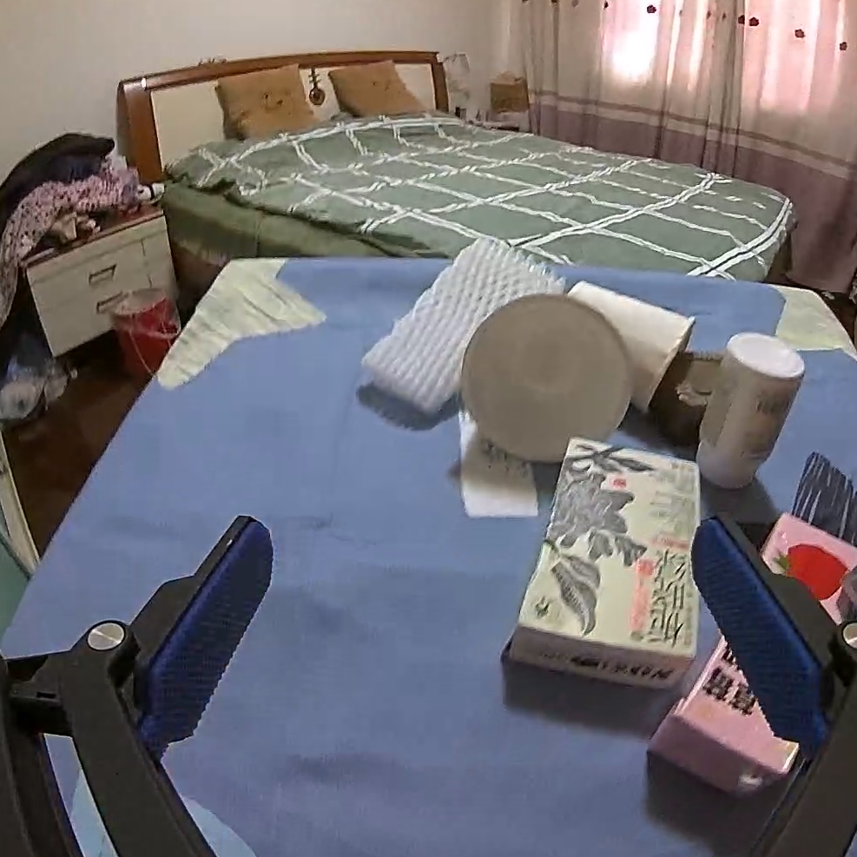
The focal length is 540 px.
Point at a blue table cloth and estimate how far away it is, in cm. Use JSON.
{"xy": [405, 781], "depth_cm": 15.3}
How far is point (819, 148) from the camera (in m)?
2.249
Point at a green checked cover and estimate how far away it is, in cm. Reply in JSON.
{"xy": [429, 185], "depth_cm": 156.8}
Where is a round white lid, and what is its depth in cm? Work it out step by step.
Pixel: (545, 369)
Opposite edges: (472, 414), (619, 338)
Size in pixels = sqrt((619 - 472)^2 + (414 - 338)^2) = 165 px
True size ≈ 9.1 cm
Distance = focal length * true size / size in pixels = 540 * 9.1 / 165 = 29.8 cm
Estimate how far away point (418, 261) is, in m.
0.481
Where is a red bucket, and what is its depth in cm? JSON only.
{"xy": [144, 319], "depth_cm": 154.1}
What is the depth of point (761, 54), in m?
2.231
